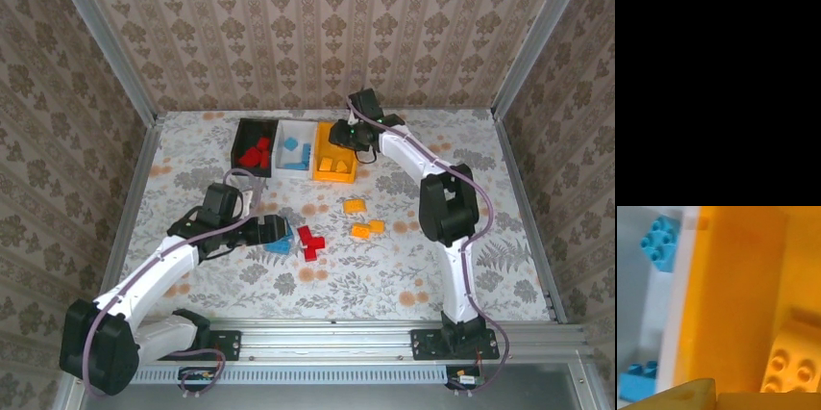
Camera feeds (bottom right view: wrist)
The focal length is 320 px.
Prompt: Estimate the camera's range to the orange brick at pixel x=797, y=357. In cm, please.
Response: From where the picture was taken, the orange brick at pixel x=797, y=357 is about 18.1 centimetres away.

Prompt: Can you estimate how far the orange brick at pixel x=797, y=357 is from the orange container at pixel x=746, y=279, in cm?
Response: Going straight from the orange container at pixel x=746, y=279 to the orange brick at pixel x=797, y=357 covers 5.2 centimetres.

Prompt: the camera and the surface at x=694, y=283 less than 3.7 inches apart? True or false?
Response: False

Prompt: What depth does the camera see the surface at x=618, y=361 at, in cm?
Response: From the lens, the surface at x=618, y=361 is about 27.2 centimetres away.

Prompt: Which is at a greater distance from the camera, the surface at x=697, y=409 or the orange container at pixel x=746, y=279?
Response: Measured from the camera, the farther of the surface at x=697, y=409 and the orange container at pixel x=746, y=279 is the orange container at pixel x=746, y=279.

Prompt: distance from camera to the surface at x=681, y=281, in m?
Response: The distance between the lens and the surface at x=681, y=281 is 0.159 metres.

